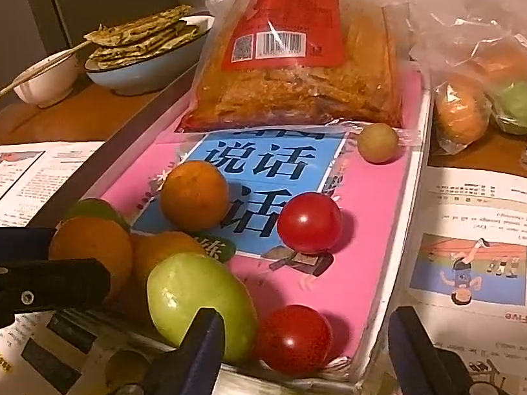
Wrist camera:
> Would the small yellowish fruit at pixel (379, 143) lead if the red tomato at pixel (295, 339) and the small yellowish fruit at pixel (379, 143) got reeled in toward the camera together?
no
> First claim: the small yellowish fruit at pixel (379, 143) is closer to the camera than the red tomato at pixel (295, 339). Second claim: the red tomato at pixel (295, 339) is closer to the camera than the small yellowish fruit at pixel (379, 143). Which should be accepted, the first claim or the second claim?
the second claim
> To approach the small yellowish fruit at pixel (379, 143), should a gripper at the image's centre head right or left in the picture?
right
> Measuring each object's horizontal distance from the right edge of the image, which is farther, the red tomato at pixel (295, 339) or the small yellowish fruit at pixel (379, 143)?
the red tomato
